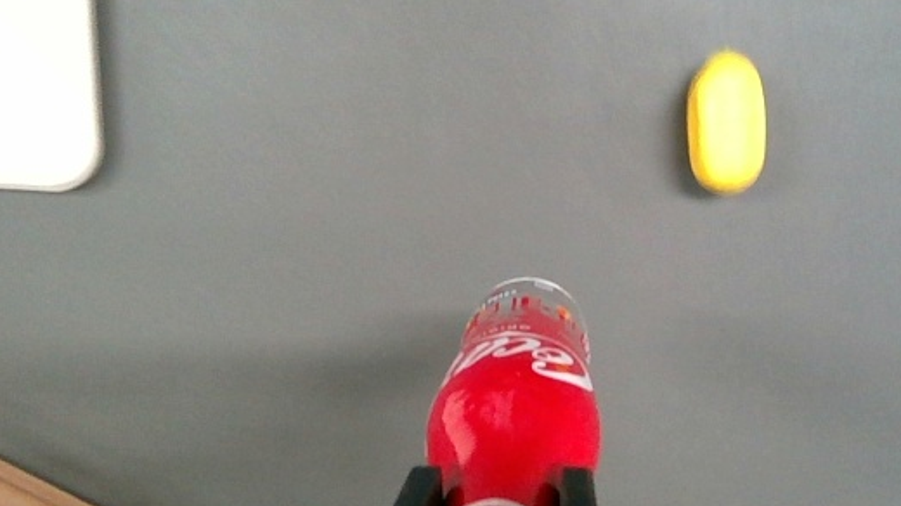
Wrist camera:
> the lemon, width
51 millimeters
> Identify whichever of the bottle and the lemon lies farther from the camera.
The lemon
